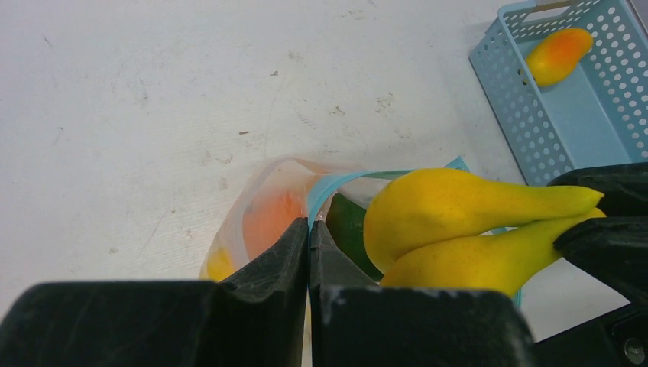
Do you think the point at (527,302) or the point at (613,174) is closer to the camera? point at (613,174)
Can you tell how far the point at (620,183) is from the camera? (in inches) 3.7
From where this photo was taken, how far away is the point at (434,165)? (in inches) 17.4
If I'm looking through this camera, how far away is the point at (280,135)? (in inches) 16.3
